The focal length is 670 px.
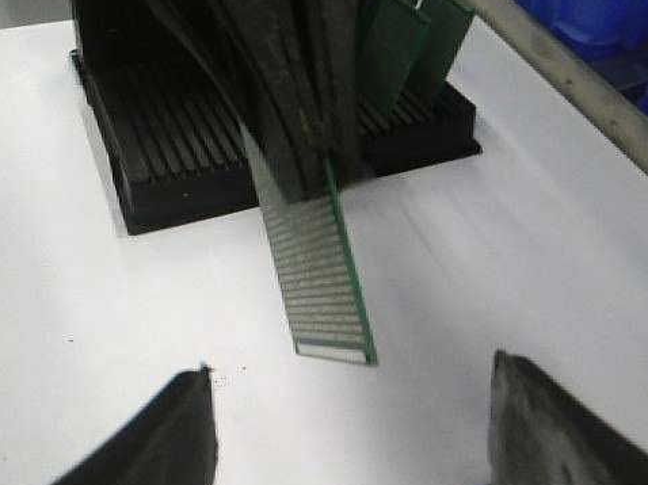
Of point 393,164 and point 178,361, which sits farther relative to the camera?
point 393,164

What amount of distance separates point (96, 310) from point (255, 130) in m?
0.25

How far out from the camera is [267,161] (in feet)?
0.57

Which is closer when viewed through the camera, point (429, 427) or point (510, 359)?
point (510, 359)

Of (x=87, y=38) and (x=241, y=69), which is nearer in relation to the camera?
(x=241, y=69)

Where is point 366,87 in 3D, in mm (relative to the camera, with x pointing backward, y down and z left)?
(-493, -115, -32)

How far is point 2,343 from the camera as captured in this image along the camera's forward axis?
372 millimetres

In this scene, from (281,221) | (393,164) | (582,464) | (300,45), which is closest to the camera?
(582,464)

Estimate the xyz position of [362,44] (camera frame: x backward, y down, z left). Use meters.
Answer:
(-0.502, -0.150, -0.029)

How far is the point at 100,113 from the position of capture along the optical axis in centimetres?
47.5

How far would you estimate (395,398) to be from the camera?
368 millimetres

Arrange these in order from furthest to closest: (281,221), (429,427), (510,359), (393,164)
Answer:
1. (393,164)
2. (429,427)
3. (281,221)
4. (510,359)

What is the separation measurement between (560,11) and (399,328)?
1.090ft

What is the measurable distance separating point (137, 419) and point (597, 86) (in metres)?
0.53

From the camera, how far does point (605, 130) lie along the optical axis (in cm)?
54.2

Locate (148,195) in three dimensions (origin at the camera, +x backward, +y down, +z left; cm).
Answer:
(-41.8, -2.9, 10.9)

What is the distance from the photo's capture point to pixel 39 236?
42.2cm

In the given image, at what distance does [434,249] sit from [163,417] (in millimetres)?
362

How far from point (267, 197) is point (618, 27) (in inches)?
17.86

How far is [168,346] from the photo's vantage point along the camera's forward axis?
0.38m

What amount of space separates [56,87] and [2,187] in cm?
11.1

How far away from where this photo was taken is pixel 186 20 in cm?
16.3

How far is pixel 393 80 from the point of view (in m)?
0.47
